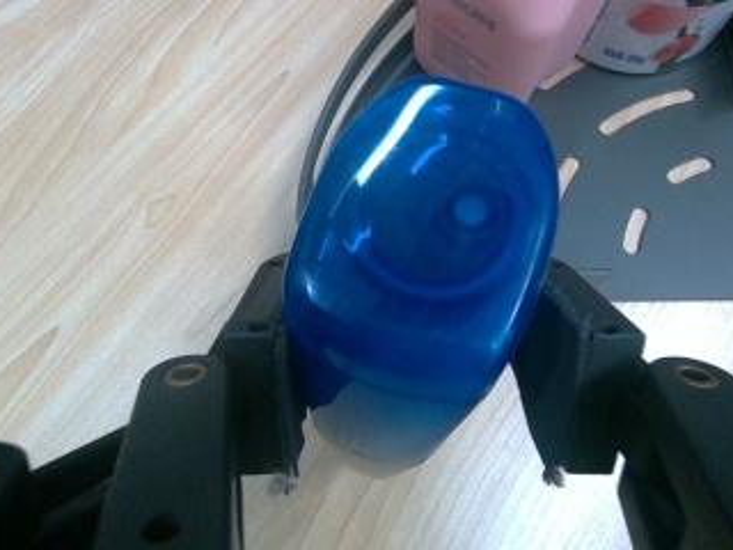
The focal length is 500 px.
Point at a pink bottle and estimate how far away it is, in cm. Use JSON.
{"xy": [498, 44], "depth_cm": 20.7}
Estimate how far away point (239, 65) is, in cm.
27.7
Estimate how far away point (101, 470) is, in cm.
6.9
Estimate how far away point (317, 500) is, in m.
0.20
